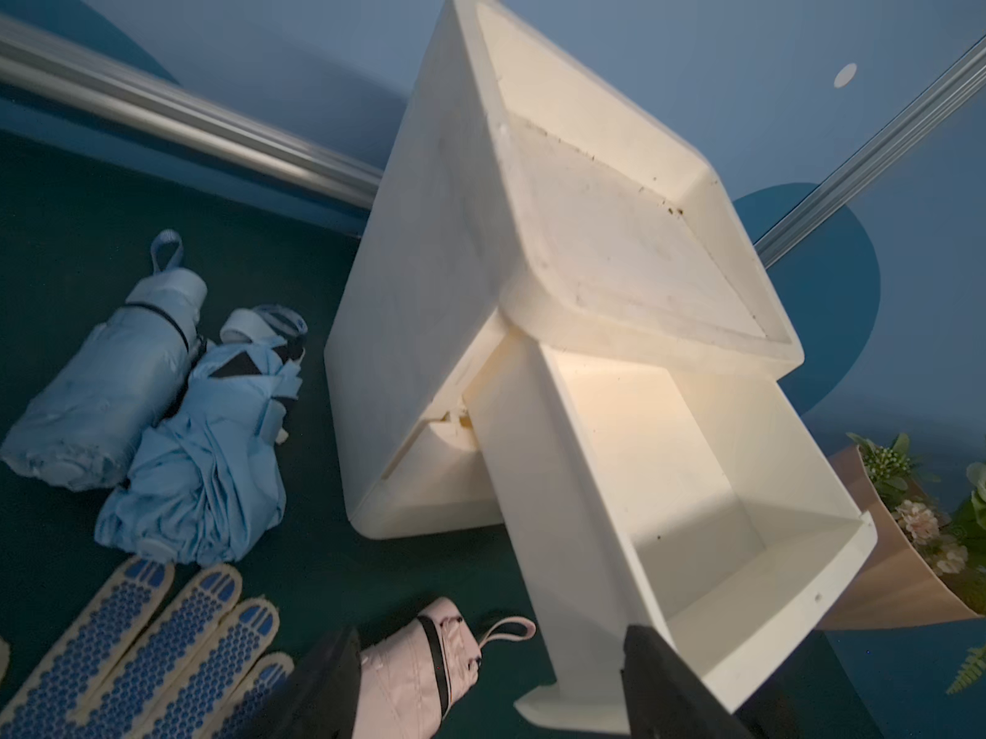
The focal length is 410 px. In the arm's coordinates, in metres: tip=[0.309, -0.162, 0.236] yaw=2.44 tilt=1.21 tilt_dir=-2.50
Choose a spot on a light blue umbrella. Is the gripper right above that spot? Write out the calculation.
Light blue umbrella: pixel (69, 444)
Where the gripper would land: (298, 711)
Error right in the picture ≈ -0.151 m
Error up in the picture ≈ 0.099 m
Picture right, in the arm's axes = (cos(yaw), sin(yaw)) = (cos(2.44), sin(2.44)) = (-0.764, 0.645)
Picture up, in the arm's axes = (-sin(yaw), cos(yaw)) = (-0.645, -0.764)
Move = error right · picture right + error up · picture up = -0.151 · (-0.764, 0.645) + 0.099 · (-0.645, -0.764) = (0.052, -0.173) m
New position = tip + move = (0.309, -0.162) + (0.052, -0.173) = (0.361, -0.335) m
Distance to move = √(0.052² + (-0.173)²) = 0.181 m
Lined up (within 0.02 m)? 0.181 ≥ 0.02, so no
